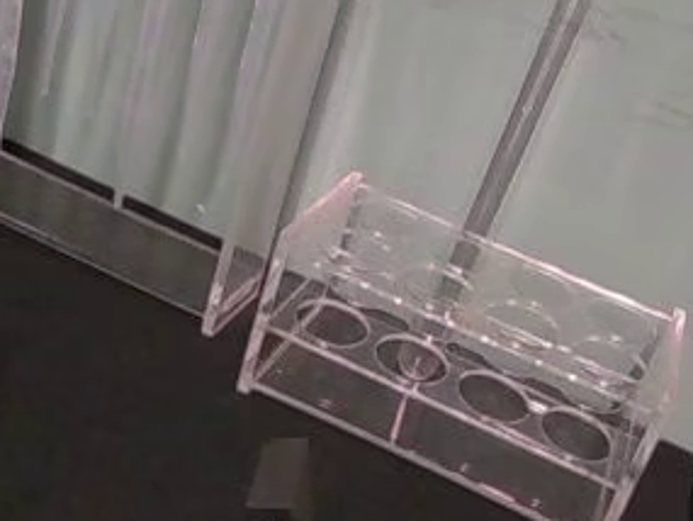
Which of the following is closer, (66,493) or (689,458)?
(66,493)

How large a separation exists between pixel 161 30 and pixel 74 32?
0.052 metres

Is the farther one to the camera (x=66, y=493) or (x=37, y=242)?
(x=37, y=242)

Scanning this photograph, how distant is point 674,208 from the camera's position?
39.6 cm

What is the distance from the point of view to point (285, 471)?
16.1cm

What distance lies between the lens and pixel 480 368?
430 mm

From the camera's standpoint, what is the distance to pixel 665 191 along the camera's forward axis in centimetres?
39.5

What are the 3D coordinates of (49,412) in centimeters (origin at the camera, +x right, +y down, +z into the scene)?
(-10.4, 5.3, 36.1)

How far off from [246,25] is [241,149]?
0.061m

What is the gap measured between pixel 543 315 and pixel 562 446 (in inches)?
2.37

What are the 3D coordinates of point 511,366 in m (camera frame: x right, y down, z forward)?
(0.076, 0.048, 0.439)

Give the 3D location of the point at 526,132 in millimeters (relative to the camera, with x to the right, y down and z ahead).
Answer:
(78, -56, 409)

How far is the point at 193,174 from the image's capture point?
480mm

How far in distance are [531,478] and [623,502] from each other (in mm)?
42

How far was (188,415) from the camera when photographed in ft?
1.234

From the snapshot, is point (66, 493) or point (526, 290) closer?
point (66, 493)

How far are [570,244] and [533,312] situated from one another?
3.5 cm

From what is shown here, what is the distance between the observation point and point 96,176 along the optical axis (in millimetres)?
503

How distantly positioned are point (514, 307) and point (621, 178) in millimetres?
77

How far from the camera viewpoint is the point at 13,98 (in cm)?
49.3

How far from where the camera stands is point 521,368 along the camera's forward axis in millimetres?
440
